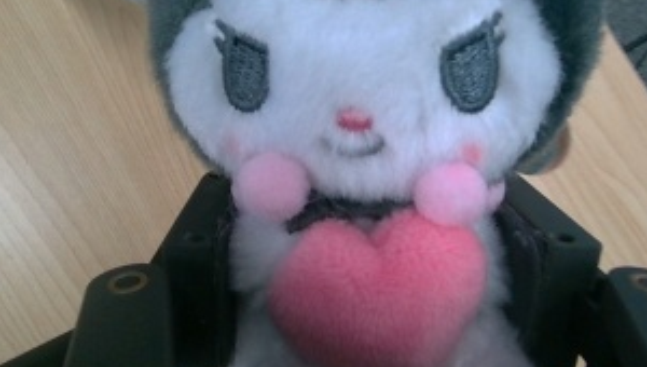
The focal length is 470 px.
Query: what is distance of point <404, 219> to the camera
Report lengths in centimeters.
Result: 7.3 centimeters from the camera.
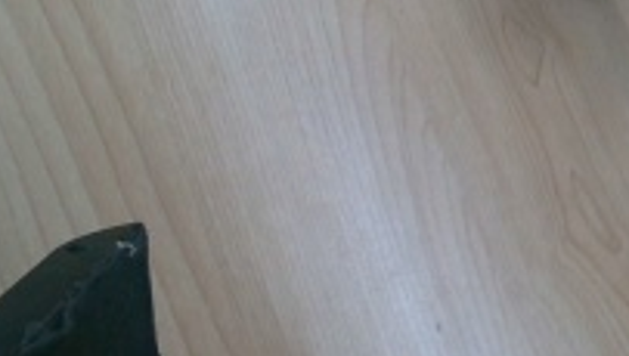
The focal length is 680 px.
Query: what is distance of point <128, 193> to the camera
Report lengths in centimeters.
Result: 23.7 centimeters from the camera.
